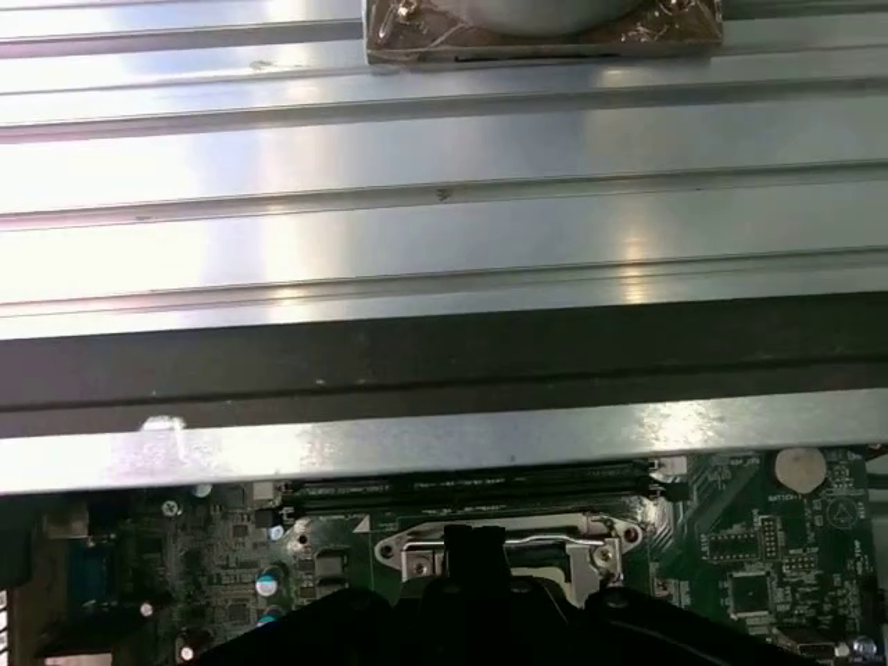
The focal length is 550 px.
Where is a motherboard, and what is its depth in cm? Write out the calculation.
Position in the image: (754, 541)
Endpoints: (66, 558), (873, 555)
Apparent span = sqrt((873 - 66)**2 + (558 - 555)**2) = 807 px
Real span ~ 30.5 cm
Distance = focal length * real span / apparent span = 550 * 30.5 / 807 = 20.8 cm
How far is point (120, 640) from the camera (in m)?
0.186
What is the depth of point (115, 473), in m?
0.065
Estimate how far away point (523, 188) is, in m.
0.248
